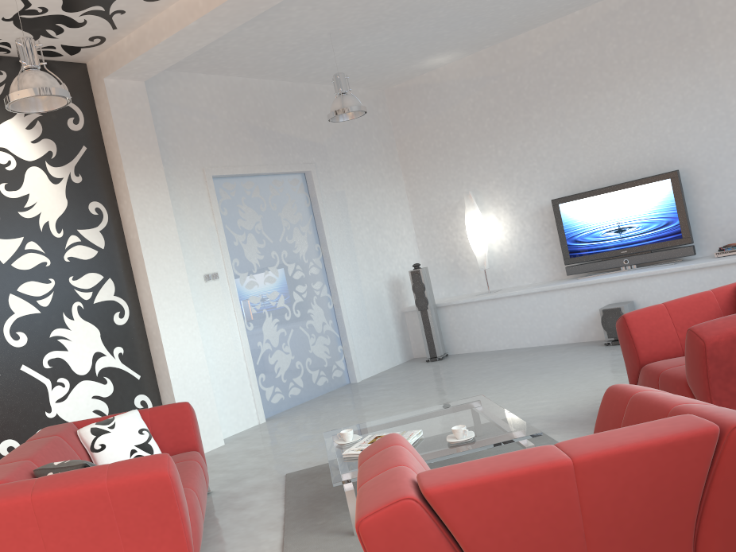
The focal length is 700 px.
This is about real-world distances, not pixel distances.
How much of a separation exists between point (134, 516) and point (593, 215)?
5999mm

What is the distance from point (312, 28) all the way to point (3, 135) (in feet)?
9.07

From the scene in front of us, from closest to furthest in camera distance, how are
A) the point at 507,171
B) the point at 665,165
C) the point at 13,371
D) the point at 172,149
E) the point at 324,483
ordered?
the point at 324,483 < the point at 13,371 < the point at 172,149 < the point at 665,165 < the point at 507,171

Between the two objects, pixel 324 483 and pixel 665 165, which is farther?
pixel 665 165

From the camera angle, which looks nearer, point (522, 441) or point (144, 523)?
point (144, 523)

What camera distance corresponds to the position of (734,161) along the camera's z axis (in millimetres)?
6953

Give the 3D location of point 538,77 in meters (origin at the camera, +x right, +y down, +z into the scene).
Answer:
(1.94, -2.26, 8.05)

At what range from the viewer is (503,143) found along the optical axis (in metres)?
8.44

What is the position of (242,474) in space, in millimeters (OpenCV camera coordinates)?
(-918, 1453, 5155)

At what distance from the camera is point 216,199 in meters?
6.88

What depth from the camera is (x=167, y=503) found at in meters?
3.07

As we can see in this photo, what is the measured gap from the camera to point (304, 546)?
3510 millimetres

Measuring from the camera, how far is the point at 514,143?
8.34 metres

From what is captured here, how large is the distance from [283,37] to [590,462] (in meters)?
5.55

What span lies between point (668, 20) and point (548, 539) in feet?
22.1

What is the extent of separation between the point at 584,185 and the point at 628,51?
1.46 metres

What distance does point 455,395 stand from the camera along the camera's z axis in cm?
626

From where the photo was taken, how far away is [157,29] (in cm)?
538

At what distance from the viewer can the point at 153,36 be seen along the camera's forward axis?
543 cm

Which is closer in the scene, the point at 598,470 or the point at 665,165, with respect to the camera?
the point at 598,470

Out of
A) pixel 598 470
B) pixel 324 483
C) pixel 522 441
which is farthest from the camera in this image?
pixel 324 483

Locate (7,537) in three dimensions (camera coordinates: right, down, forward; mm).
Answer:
(-1511, 1094, 2938)

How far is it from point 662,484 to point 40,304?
16.0 feet
